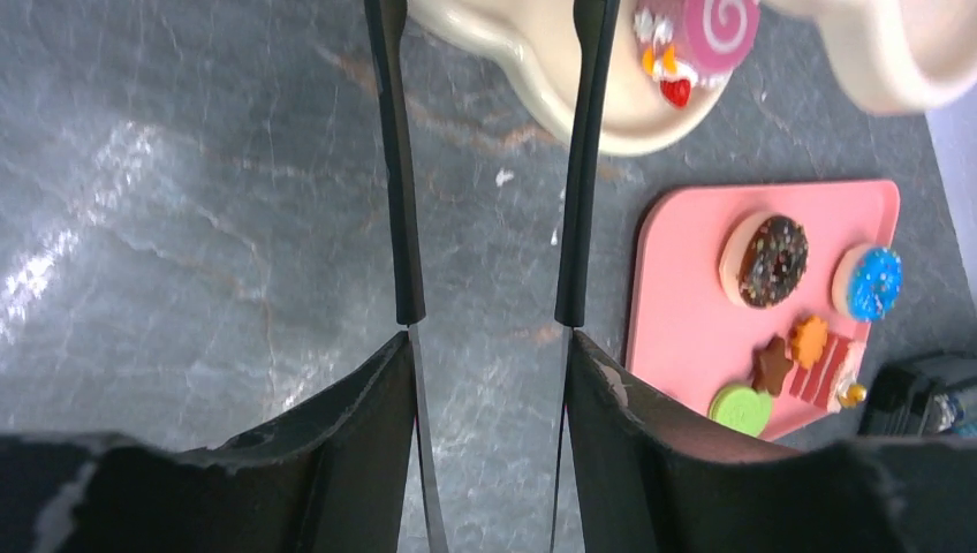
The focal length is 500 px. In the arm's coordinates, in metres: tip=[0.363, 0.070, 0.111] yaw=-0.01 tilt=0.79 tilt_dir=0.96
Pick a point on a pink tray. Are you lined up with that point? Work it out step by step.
Pink tray: at (697, 334)
Where the gripper would land if it went straight down: (385, 271)
Offset right in the image ≈ 0.224 m
Offset up in the image ≈ -0.076 m
Image right, in the arm's axes = (cos(yaw), sin(yaw)) = (cos(-0.01), sin(-0.01)) = (1.000, -0.010)
Image up, in the arm's axes = (-sin(yaw), cos(yaw)) = (0.010, 1.000)
Move = offset right × image right + offset up × image up = 0.224 × (1.000, -0.010) + (-0.076) × (0.010, 1.000) = (0.223, -0.078) m
New position = tip + move = (0.363, 0.070) + (0.223, -0.078) = (0.586, -0.008) m
Length of the move = √(0.223² + (-0.078)²) = 0.236 m
Lined up (within 0.02 m)? 0.236 ≥ 0.02, so no
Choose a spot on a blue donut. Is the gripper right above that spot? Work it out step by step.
Blue donut: at (873, 287)
Where the gripper would land if it went straight down: (385, 271)
Offset right in the image ≈ 0.406 m
Offset up in the image ≈ -0.060 m
Image right, in the arm's axes = (cos(yaw), sin(yaw)) = (cos(-0.01), sin(-0.01)) = (1.000, -0.010)
Image up, in the arm's axes = (-sin(yaw), cos(yaw)) = (0.010, 1.000)
Move = offset right × image right + offset up × image up = 0.406 × (1.000, -0.010) + (-0.060) × (0.010, 1.000) = (0.405, -0.064) m
New position = tip + move = (0.363, 0.070) + (0.405, -0.064) = (0.768, 0.006) m
Length of the move = √(0.405² + (-0.064)²) = 0.410 m
Lined up (within 0.02 m)? 0.410 ≥ 0.02, so no
